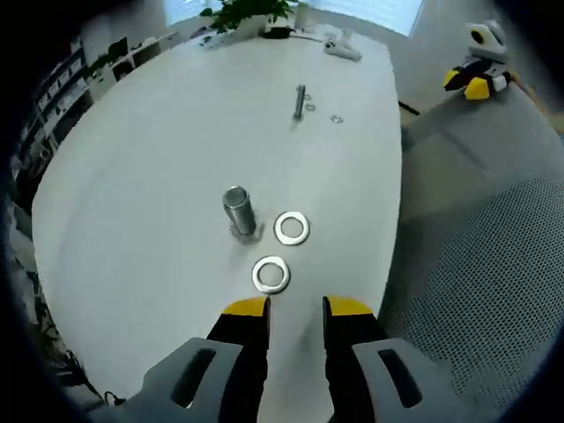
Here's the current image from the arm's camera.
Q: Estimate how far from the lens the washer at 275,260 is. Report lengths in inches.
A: 6.9 inches
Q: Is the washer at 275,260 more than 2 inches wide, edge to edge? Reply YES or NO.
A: NO
